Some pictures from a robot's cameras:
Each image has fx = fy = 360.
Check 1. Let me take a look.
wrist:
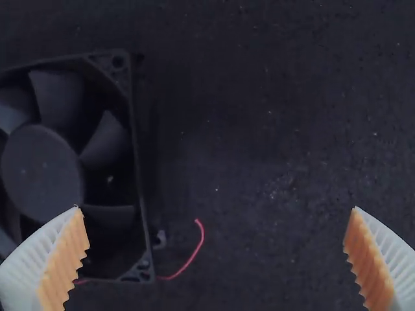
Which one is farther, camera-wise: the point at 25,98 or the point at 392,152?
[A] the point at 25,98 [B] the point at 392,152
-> B
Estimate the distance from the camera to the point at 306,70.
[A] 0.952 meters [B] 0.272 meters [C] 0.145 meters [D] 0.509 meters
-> C
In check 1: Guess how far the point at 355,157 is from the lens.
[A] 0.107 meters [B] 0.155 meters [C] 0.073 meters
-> B
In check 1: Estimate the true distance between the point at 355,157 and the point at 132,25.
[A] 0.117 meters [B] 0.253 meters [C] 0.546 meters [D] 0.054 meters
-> A
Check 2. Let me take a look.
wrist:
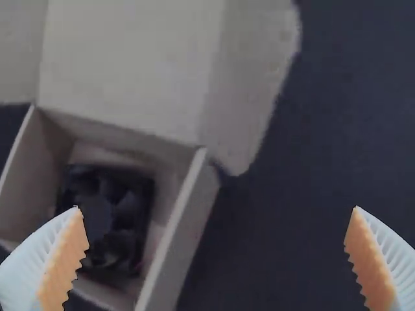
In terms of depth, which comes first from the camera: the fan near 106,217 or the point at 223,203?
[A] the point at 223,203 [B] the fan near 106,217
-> B
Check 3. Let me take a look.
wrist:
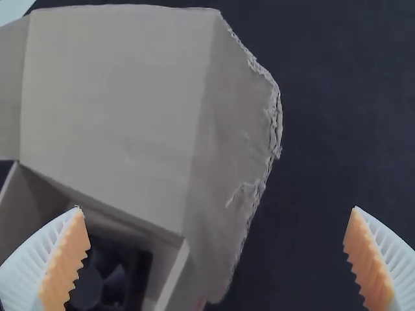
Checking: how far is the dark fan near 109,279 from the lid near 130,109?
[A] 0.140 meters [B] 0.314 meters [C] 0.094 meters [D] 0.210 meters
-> A
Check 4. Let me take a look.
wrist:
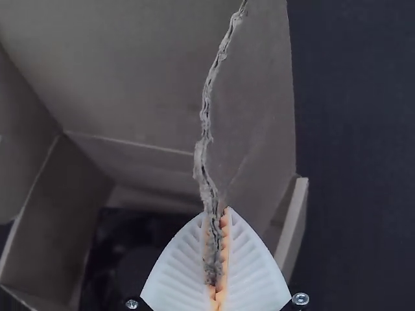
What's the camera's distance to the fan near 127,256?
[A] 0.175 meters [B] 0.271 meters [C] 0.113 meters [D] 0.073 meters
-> B
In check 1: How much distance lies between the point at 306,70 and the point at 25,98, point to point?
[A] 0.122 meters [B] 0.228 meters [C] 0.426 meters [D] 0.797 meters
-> A
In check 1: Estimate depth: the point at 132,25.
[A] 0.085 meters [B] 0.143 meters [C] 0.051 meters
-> B
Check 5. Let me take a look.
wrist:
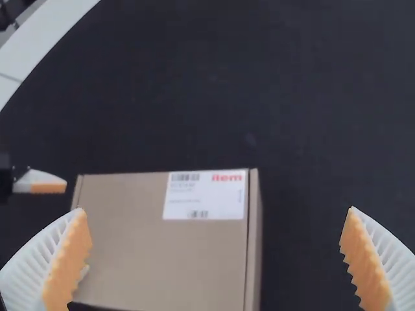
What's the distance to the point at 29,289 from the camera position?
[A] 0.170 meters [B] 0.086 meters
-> B
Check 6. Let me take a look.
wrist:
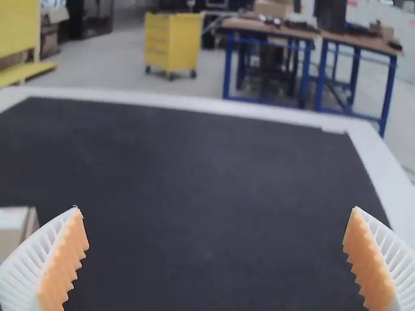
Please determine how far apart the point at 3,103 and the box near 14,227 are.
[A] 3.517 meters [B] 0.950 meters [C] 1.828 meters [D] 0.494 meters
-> B
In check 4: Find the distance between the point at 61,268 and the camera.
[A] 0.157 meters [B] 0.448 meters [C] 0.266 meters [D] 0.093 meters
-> C
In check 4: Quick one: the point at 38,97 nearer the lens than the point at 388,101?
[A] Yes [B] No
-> A
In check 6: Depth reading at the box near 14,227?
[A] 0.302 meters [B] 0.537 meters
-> A
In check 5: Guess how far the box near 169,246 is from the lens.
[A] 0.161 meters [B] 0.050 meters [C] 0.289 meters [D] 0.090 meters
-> C
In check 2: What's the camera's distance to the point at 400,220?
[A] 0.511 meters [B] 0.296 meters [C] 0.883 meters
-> B
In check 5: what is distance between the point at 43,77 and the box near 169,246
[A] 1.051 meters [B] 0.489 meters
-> B
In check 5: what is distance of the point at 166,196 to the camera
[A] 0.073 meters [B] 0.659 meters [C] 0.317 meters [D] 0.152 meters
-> C
